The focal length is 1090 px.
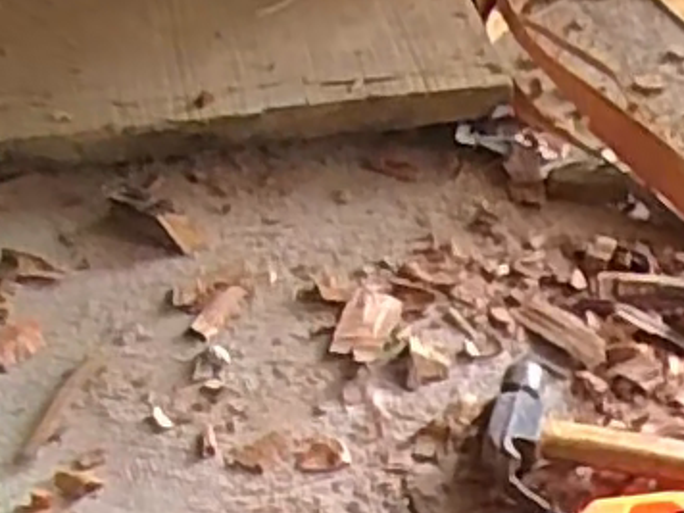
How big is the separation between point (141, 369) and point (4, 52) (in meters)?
0.260

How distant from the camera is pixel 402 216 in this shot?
72.2 centimetres

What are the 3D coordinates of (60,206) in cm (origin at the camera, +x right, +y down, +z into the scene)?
(-17.8, -3.1, 70.9)

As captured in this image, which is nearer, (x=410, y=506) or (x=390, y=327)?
(x=410, y=506)

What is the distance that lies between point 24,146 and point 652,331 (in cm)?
40.3

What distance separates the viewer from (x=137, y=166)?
28.54 inches

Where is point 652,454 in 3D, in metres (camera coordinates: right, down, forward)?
(0.160, 0.102, 0.549)

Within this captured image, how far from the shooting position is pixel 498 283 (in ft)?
2.216

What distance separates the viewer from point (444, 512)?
0.541 meters

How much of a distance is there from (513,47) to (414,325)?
1.068 ft

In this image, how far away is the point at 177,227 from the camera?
2.241 feet

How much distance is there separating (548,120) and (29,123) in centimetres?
35.5

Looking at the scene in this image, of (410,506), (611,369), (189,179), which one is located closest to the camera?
(410,506)

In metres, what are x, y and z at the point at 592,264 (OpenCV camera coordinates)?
(0.157, 0.005, 0.678)

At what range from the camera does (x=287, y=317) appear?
0.651m

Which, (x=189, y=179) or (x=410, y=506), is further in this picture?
(x=189, y=179)

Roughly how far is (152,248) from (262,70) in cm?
15.0

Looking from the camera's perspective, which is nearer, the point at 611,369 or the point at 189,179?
the point at 611,369

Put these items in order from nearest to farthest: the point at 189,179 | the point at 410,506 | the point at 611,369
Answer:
the point at 410,506
the point at 611,369
the point at 189,179

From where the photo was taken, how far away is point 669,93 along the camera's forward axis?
2.777 ft

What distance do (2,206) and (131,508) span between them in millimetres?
247

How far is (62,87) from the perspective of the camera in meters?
0.730

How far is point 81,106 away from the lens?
28.29 inches
